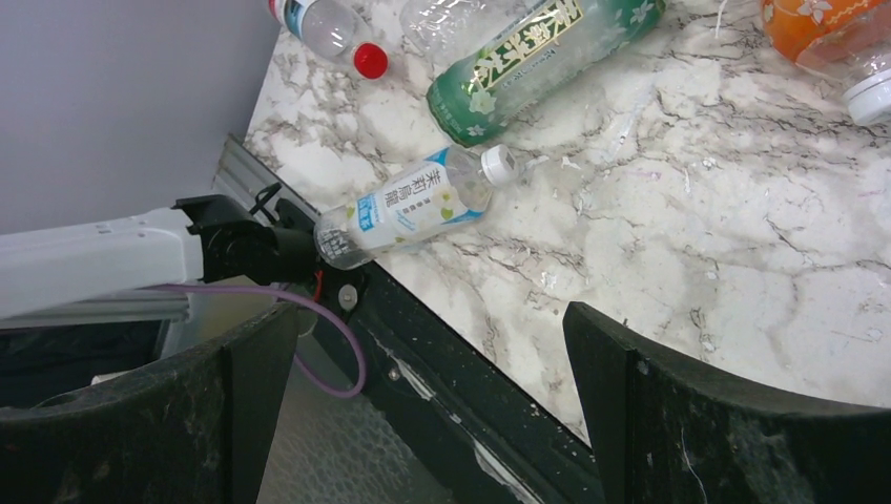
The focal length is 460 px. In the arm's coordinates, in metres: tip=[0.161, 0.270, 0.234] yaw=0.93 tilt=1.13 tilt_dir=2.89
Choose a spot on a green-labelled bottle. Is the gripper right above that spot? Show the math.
Green-labelled bottle: pixel (571, 32)
Spot straight below the gripper: (634, 307)
Error right in the image ≈ -0.012 m
Error up in the image ≈ 0.182 m
Image right, in the arm's axes = (cos(yaw), sin(yaw)) = (cos(0.93), sin(0.93)) = (0.598, 0.802)
Image up, in the arm's axes = (-sin(yaw), cos(yaw)) = (-0.802, 0.598)
Move = error right · image right + error up · image up = -0.012 · (0.598, 0.802) + 0.182 · (-0.802, 0.598) = (-0.153, 0.099) m
Target = tip + move = (0.161, 0.270) + (-0.153, 0.099) = (0.008, 0.369) m
Distance to move = √((-0.153)² + 0.099²) = 0.182 m
Lined up (within 0.02 m)? 0.182 ≥ 0.02, so no
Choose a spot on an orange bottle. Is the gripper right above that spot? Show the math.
Orange bottle: pixel (830, 34)
Spot straight below the gripper: (634, 307)
Error right in the image ≈ 0.117 m
Error up in the image ≈ 0.132 m
Image right, in the arm's axes = (cos(yaw), sin(yaw)) = (cos(0.93), sin(0.93)) = (0.598, 0.802)
Image up, in the arm's axes = (-sin(yaw), cos(yaw)) = (-0.802, 0.598)
Move = error right · image right + error up · image up = 0.117 · (0.598, 0.802) + 0.132 · (-0.802, 0.598) = (-0.036, 0.173) m
Target = tip + move = (0.161, 0.270) + (-0.036, 0.173) = (0.125, 0.443) m
Distance to move = √((-0.036)² + 0.173²) = 0.177 m
Lined up (within 0.02 m)? 0.177 ≥ 0.02, so no
